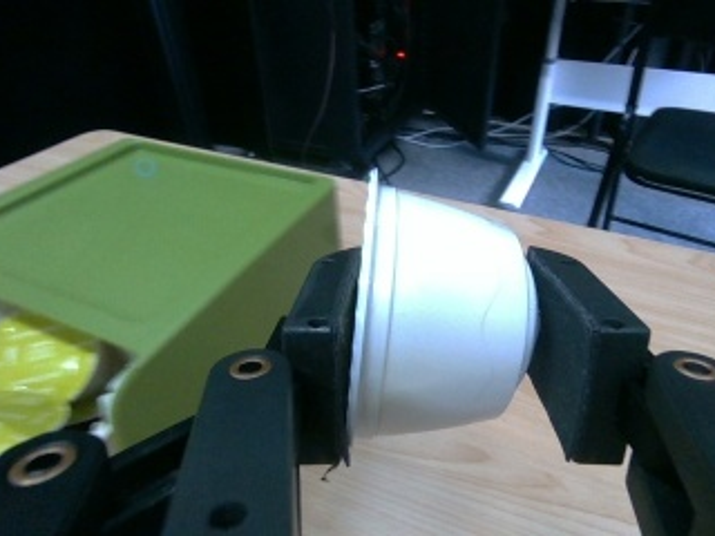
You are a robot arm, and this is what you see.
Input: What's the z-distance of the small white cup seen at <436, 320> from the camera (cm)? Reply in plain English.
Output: Depth: 7.8 cm.
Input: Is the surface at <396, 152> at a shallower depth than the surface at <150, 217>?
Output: nope
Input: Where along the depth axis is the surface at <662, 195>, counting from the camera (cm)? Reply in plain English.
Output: I'd estimate 161.2 cm.
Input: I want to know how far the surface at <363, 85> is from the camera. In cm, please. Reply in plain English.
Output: About 183.6 cm.
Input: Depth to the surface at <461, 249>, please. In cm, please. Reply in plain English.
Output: Estimated at 8.4 cm.
